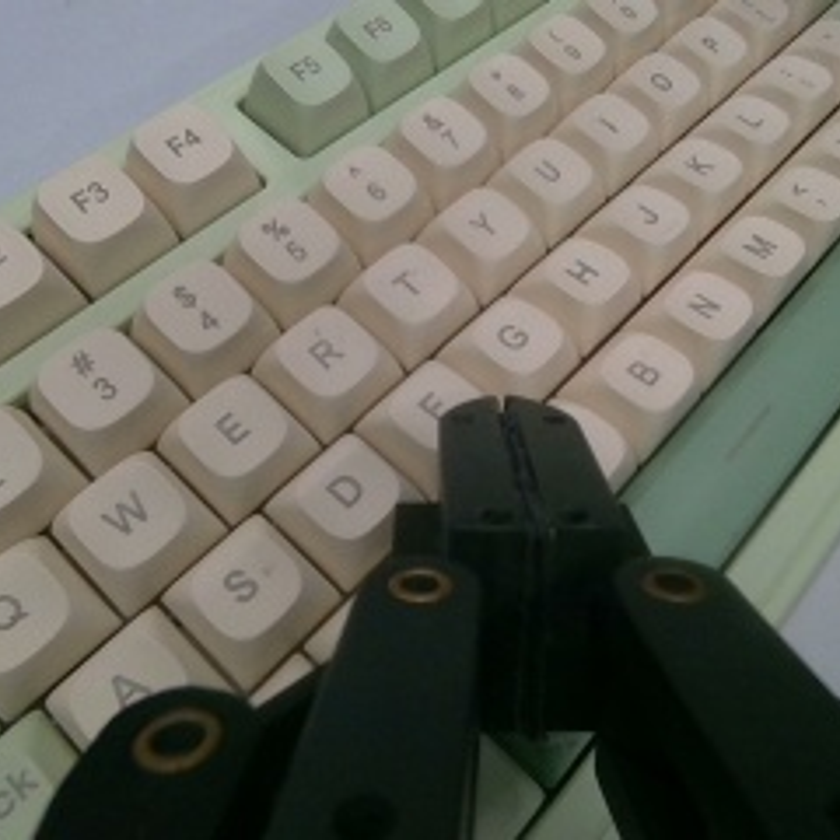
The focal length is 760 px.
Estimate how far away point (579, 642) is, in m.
0.07
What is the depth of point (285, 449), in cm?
11.2
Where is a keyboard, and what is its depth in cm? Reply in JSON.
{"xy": [673, 218], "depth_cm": 13.8}
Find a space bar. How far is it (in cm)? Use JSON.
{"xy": [701, 495], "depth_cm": 11.3}
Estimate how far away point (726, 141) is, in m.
0.15
